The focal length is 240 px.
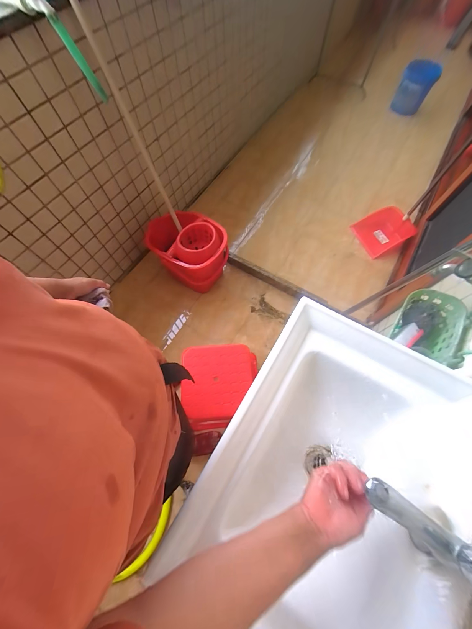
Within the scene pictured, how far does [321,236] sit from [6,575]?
170.7cm

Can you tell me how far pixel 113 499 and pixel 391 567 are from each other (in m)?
0.458

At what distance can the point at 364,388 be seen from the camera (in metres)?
0.465

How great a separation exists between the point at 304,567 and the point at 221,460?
0.164 m

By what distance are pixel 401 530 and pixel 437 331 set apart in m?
0.489

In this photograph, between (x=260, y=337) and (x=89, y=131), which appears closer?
(x=89, y=131)

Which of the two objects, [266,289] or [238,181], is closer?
[266,289]

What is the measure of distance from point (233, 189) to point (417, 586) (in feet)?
5.891

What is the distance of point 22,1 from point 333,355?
1119 millimetres

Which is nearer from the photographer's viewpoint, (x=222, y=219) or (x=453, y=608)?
(x=453, y=608)

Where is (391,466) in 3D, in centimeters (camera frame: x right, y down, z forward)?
(27.3, 26.7, 42.3)

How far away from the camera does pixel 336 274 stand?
4.543ft

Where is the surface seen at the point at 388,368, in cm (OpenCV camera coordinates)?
(28.1, 9.9, 44.3)

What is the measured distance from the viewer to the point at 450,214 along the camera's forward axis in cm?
129.7

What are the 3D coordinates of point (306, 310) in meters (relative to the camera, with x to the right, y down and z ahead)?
(0.141, -0.009, 0.484)

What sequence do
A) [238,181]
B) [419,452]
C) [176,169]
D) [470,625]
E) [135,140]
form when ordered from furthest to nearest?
1. [238,181]
2. [176,169]
3. [135,140]
4. [419,452]
5. [470,625]

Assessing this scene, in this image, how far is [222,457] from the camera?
0.393m

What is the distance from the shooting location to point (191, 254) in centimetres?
112.4

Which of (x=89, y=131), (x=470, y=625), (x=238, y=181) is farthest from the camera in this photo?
(x=238, y=181)

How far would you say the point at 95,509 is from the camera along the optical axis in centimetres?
13.1

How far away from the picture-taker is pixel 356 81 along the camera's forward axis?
1840 millimetres

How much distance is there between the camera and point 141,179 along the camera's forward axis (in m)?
1.192

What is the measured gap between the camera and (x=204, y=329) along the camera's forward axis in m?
1.323
